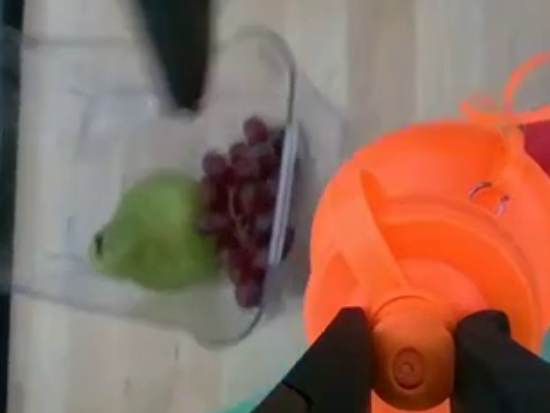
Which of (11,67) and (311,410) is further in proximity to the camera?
(11,67)

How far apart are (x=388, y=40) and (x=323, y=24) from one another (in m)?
0.05

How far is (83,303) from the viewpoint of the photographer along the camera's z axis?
1.603 ft

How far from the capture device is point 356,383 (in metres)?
0.07

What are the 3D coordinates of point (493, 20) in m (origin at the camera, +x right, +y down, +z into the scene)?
(0.139, -0.119, 0.362)

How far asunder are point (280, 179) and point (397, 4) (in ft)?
0.49

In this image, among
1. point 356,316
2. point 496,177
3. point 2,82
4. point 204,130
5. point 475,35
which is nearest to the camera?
point 356,316

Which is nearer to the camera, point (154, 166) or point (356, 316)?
point (356, 316)

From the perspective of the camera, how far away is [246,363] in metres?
0.42

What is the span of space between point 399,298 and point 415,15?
1.070 feet

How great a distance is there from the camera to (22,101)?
534 millimetres

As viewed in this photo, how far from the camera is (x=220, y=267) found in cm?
38.4

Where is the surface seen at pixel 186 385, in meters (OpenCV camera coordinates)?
(-0.064, 0.132, 0.439)

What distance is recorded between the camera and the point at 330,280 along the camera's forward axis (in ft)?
0.37

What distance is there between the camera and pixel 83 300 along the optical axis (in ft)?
1.60

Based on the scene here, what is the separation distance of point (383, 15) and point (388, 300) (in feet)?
1.09

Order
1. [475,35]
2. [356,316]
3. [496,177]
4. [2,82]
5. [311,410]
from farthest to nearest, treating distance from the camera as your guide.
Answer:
[2,82]
[475,35]
[496,177]
[356,316]
[311,410]

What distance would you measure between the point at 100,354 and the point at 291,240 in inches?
8.69

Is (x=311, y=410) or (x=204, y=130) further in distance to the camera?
(x=204, y=130)

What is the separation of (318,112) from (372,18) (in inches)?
2.90

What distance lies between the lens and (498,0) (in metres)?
0.36

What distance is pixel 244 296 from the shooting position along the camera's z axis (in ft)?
1.14

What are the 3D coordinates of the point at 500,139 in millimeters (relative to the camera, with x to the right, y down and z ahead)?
(56, -17, 139)
